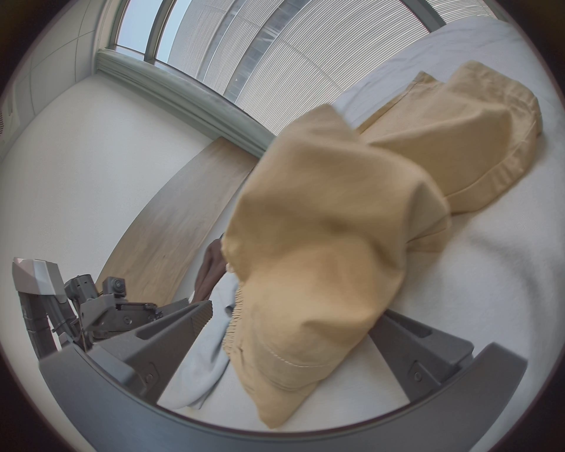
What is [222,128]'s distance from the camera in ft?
3.300

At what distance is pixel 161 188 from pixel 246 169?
24.26 inches

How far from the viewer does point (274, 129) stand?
999 mm

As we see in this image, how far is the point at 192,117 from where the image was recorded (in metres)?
0.951

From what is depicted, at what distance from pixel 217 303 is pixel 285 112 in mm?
1124

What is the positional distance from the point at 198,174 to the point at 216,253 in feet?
2.602

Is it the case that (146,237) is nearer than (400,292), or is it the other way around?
(400,292)

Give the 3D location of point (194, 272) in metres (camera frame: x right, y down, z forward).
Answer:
(-0.457, 0.240, 0.713)

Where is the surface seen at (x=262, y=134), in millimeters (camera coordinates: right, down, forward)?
(-140, -678, 1003)

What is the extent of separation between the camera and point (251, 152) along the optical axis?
1144 millimetres

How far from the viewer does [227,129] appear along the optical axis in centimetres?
101.7

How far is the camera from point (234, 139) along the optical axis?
107.8 centimetres

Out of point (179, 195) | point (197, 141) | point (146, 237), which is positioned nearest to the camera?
point (146, 237)

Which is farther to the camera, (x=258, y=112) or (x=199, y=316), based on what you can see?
(x=258, y=112)

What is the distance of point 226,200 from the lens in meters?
0.948

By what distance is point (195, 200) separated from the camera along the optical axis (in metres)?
0.843

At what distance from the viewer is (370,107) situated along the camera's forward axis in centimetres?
22.9

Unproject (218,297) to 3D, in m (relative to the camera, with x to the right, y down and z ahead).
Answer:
(-0.113, 0.124, 0.244)

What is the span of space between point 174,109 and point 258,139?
823mm

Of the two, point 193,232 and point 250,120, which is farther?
point 250,120

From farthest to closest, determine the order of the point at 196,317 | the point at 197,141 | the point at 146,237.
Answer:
the point at 197,141
the point at 146,237
the point at 196,317

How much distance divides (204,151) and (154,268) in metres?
0.858

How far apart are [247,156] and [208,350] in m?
1.262
